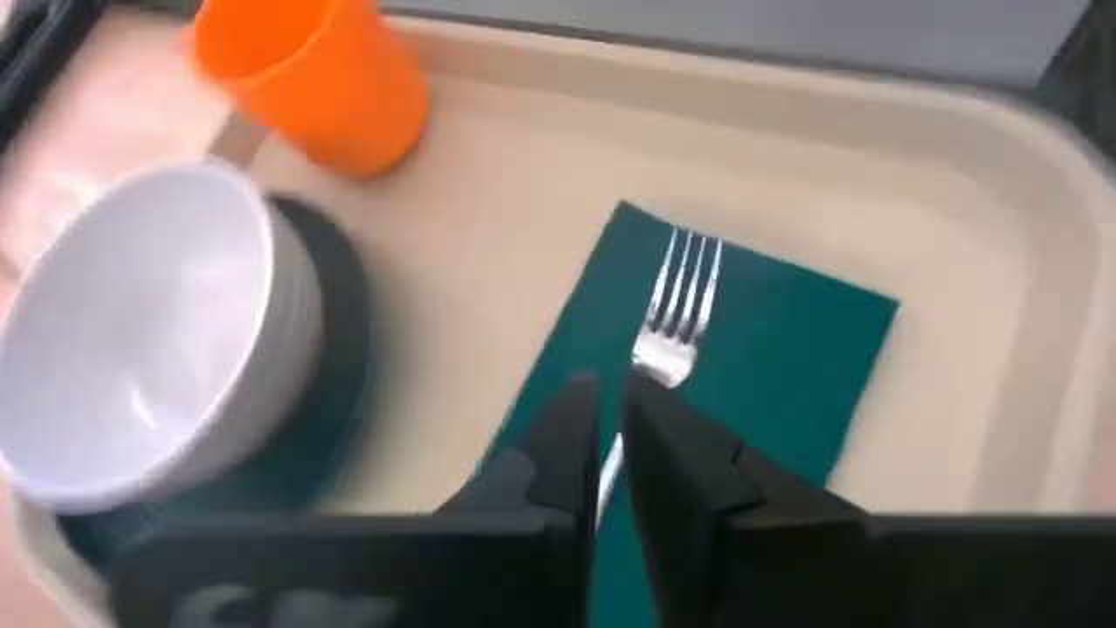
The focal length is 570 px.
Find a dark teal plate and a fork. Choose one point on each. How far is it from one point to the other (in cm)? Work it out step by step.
Dark teal plate: at (281, 480), depth ≈ 25.4 cm
Fork: at (672, 330), depth ≈ 23.1 cm
Offset across the image ≈ 18.5 cm
Depth offset = 25.4 - 23.1 = 2.3 cm
Distance = sqrt(offset across the image^2 + depth offset^2) = sqrt(18.5^2 + 2.3^2) = 18.6 cm
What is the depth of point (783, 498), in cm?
6.2
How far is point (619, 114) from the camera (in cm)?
28.1
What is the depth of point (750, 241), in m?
0.243
